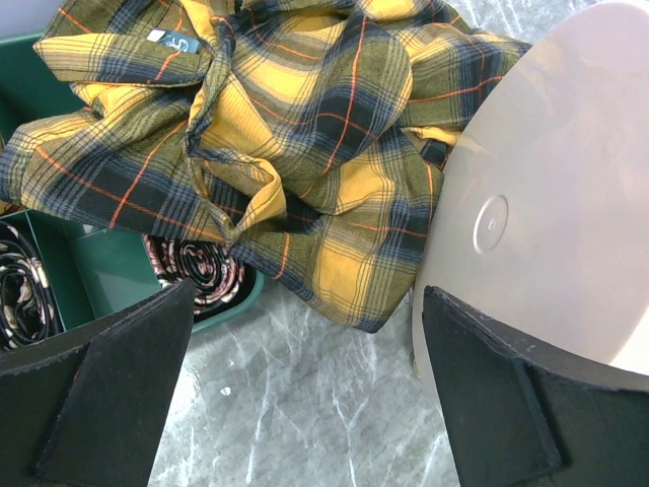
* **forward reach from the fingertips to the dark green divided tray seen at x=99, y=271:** 9.8 cm
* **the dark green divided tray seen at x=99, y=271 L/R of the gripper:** left
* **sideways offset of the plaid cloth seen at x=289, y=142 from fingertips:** 1.6 cm to the left
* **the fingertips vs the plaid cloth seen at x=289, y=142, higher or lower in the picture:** lower
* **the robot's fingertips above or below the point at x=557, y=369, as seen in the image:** above
